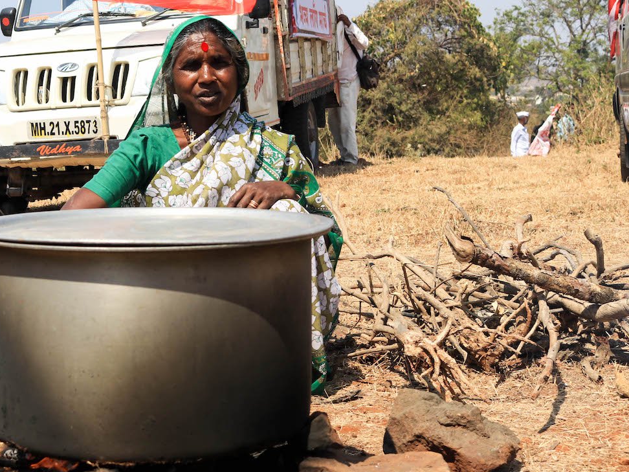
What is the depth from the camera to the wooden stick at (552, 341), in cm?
279.5
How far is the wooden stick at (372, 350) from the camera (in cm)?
317.4
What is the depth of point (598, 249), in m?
3.039
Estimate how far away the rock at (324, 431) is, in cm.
207.6
